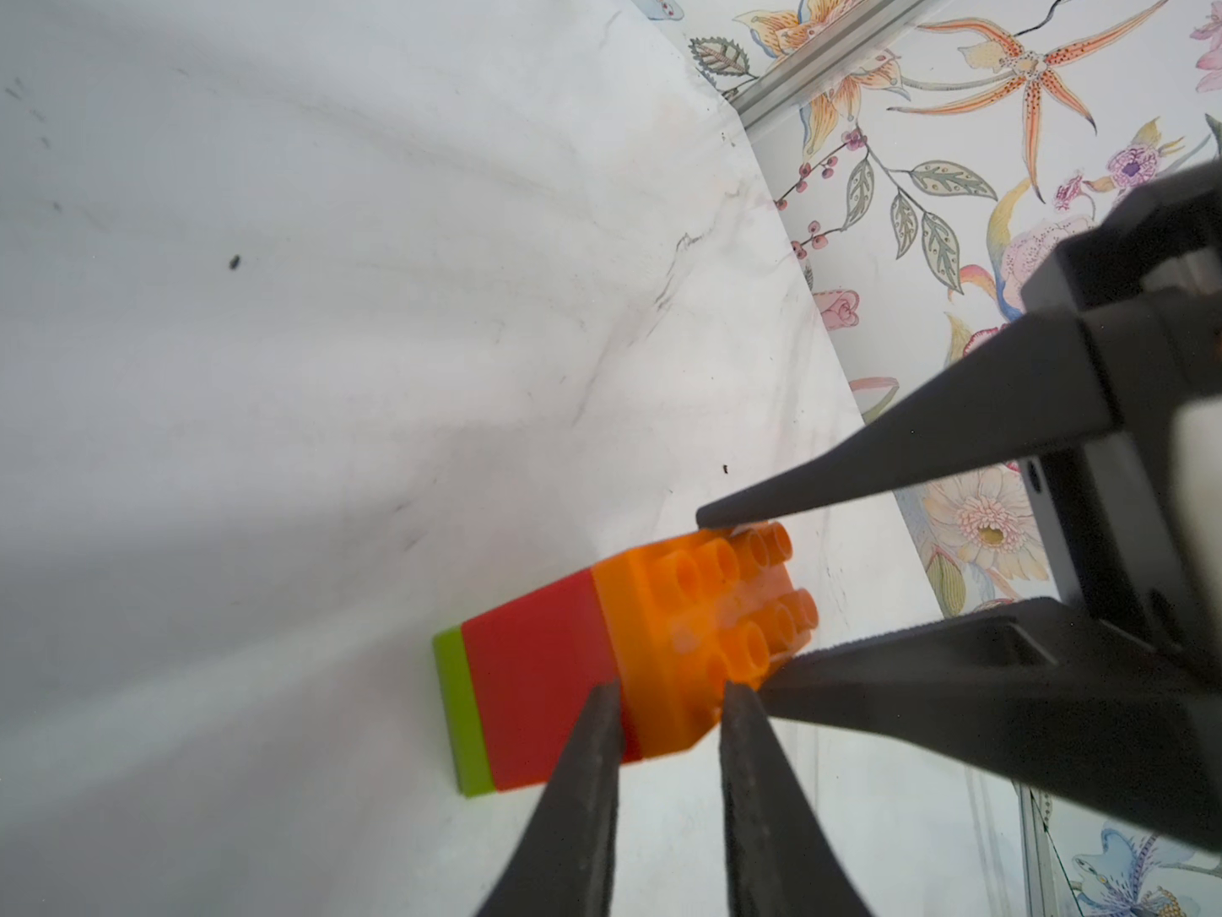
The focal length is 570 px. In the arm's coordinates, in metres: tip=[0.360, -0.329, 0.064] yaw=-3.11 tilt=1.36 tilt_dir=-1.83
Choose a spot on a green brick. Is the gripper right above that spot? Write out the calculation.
Green brick: at (474, 781)
Spot straight below the gripper: (522, 753)
Gap right in the picture ≈ 0.000 m
Gap up in the picture ≈ -0.003 m
Picture right, in the arm's axes = (cos(yaw), sin(yaw)) = (cos(-3.11), sin(-3.11)) = (-1.000, -0.032)
Picture up, in the arm's axes = (-sin(yaw), cos(yaw)) = (0.032, -1.000)
Move = gap right · picture right + gap up · picture up = 0.000 · (-1.000, -0.032) + (-0.003) · (0.032, -1.000) = (0.000, 0.003) m
Goal = tip + move = (0.360, -0.329) + (0.000, 0.003) = (0.360, -0.326) m
Distance to move = √(0.000² + 0.003²) = 0.003 m
Lined up (within 0.02 m)? 0.003 < 0.02, so yes
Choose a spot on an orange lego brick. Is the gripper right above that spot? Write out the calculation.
Orange lego brick: at (705, 612)
Spot straight below the gripper: (522, 753)
Gap right in the picture ≈ -0.002 m
Gap up in the picture ≈ 0.014 m
Picture right, in the arm's axes = (cos(yaw), sin(yaw)) = (cos(-3.11), sin(-3.11)) = (-1.000, -0.032)
Picture up, in the arm's axes = (-sin(yaw), cos(yaw)) = (0.032, -1.000)
Move = gap right · picture right + gap up · picture up = -0.002 · (-1.000, -0.032) + 0.014 · (0.032, -1.000) = (0.002, -0.014) m
Goal = tip + move = (0.360, -0.329) + (0.002, -0.014) = (0.362, -0.343) m
Distance to move = √(0.002² + (-0.014)²) = 0.014 m
Lined up (within 0.02 m)? 0.014 < 0.02, so yes
